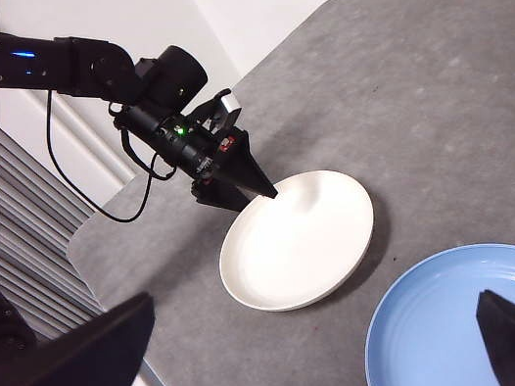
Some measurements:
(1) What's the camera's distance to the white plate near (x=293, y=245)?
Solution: ~53.4 cm
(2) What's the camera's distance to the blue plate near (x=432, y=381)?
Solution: ~37.1 cm
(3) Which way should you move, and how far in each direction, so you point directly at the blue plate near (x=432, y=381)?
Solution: right by 9.7 cm, down by 20.4 cm
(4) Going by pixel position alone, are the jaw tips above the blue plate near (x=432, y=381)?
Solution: yes
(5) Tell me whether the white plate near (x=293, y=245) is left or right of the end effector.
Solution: left
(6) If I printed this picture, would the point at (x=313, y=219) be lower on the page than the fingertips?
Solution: no
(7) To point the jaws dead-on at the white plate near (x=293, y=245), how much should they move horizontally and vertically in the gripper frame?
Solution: left by 2.7 cm, down by 17.3 cm
